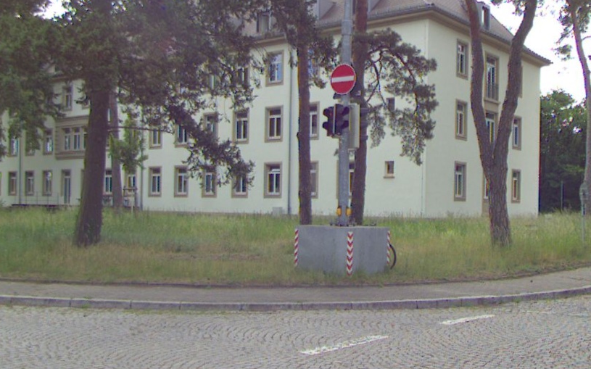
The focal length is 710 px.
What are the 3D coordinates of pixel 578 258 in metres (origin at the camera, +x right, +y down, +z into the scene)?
(7.57, 1.91, 19.03)

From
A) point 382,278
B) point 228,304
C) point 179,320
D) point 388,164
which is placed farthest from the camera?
point 388,164

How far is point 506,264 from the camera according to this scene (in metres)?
16.1

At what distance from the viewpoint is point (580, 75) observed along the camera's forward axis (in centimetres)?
3105

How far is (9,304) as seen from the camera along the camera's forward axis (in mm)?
10394

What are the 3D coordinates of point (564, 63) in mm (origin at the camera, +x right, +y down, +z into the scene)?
(17085, -7372, 45553)

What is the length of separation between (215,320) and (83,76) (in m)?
6.90

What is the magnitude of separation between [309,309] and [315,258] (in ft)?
13.4

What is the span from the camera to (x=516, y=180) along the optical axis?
49.9m

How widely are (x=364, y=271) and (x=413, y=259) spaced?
6.60 ft

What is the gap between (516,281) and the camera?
13.8 meters

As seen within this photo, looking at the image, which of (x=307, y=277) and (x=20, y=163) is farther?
(x=20, y=163)

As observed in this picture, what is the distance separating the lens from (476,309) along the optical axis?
410 inches

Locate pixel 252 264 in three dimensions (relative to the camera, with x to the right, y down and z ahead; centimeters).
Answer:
(-84, 154, 1410)

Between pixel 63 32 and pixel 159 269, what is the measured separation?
529 cm

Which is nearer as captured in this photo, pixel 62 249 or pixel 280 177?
pixel 62 249

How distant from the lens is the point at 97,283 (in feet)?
40.0

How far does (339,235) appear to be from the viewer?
13.9m

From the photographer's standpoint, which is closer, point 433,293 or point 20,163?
point 433,293

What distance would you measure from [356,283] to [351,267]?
0.89 m

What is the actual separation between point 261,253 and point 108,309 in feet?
22.7

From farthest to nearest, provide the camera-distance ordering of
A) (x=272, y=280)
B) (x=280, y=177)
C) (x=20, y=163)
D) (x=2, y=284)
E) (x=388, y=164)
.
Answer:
(x=20, y=163) > (x=280, y=177) > (x=388, y=164) > (x=272, y=280) > (x=2, y=284)

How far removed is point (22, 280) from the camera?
41.2 ft
